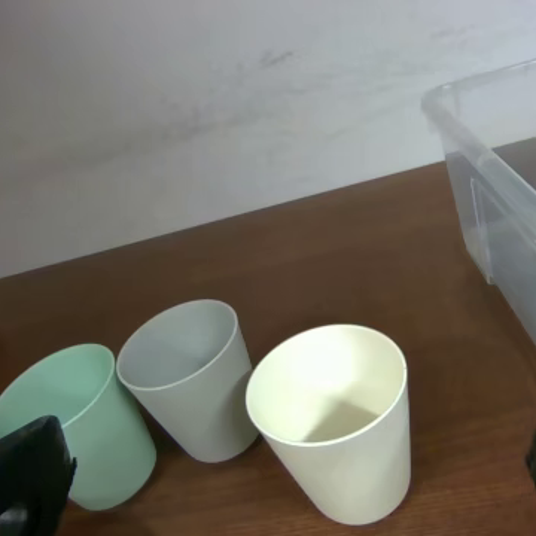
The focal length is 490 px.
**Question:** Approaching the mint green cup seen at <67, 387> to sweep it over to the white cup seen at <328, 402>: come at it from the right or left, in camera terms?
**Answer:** left

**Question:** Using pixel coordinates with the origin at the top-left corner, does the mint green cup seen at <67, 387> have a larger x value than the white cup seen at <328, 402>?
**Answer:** no

